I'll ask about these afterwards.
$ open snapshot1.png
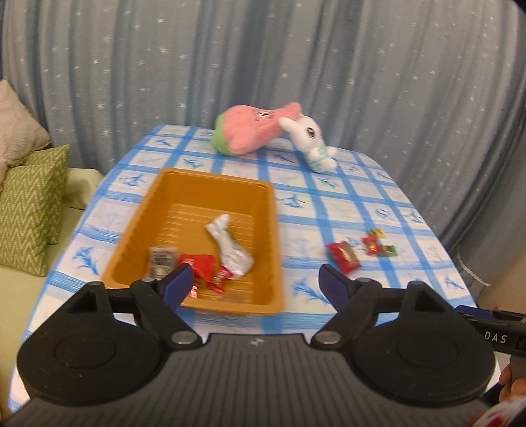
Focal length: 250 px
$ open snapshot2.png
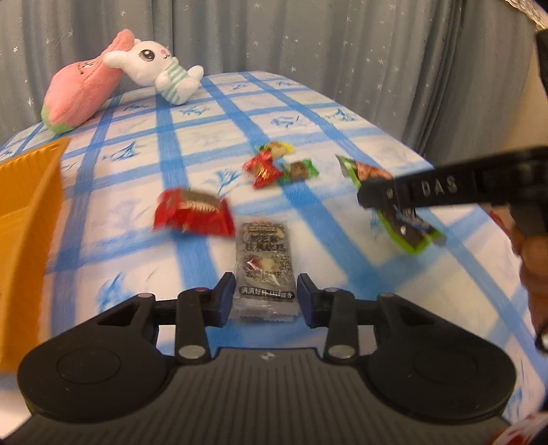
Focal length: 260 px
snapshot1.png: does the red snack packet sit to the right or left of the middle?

right

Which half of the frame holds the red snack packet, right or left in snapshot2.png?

left

